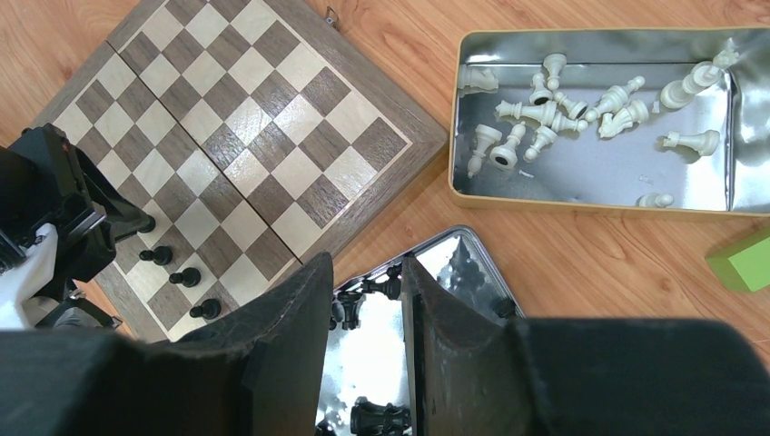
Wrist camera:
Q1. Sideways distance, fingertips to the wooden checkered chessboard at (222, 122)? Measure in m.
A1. left: 0.123 m

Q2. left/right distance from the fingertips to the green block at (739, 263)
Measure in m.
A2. right: 0.226 m

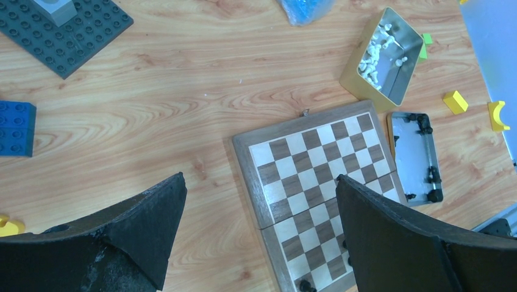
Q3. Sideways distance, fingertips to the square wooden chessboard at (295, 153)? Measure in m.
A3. right: 0.052 m

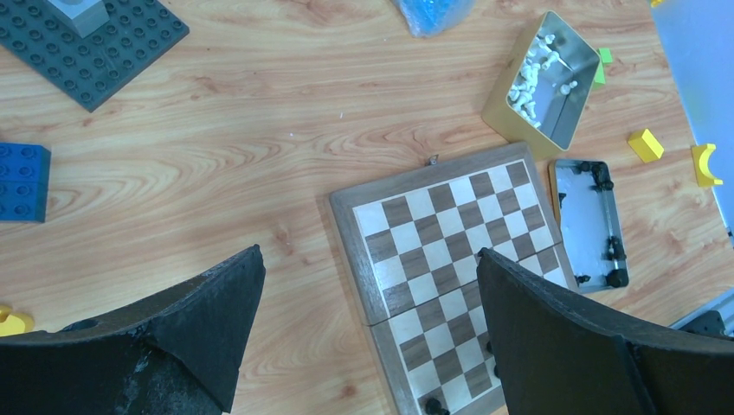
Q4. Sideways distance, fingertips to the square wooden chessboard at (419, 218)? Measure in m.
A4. right: 0.052 m

